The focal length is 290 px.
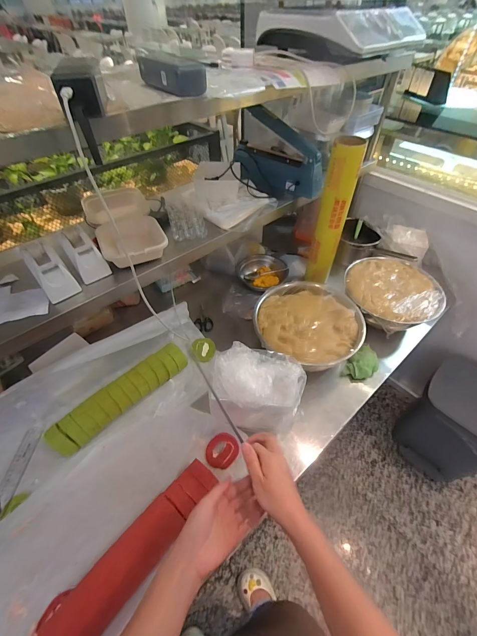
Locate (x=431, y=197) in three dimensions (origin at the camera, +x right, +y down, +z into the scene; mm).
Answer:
(724, -452, 1079)

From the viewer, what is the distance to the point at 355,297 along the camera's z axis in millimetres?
888

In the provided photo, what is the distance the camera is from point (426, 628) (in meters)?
1.061

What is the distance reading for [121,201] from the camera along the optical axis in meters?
0.791

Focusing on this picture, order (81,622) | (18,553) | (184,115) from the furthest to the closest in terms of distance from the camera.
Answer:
(184,115) → (18,553) → (81,622)

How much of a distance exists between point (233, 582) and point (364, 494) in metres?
0.672

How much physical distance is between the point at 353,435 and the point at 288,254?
101.5 cm

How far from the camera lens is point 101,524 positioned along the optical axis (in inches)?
23.51

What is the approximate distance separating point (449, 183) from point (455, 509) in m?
1.496

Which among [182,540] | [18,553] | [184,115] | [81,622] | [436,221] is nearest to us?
[182,540]

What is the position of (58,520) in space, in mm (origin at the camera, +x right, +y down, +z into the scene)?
(-361, 407, 578)

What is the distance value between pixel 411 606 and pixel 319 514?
0.415m

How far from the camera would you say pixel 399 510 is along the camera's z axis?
128.0cm

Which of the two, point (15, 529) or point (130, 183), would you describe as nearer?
point (15, 529)

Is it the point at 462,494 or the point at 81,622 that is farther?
the point at 462,494

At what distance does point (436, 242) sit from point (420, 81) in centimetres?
78.9

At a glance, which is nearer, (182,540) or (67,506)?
(182,540)

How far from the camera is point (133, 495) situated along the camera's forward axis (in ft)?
2.081

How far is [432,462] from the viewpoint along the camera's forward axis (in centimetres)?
142.3

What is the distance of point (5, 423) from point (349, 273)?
1.059m

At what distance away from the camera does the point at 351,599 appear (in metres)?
0.339

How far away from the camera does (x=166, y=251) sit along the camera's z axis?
71.7 cm

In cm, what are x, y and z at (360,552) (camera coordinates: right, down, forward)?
(51.2, 98.3, 120.8)
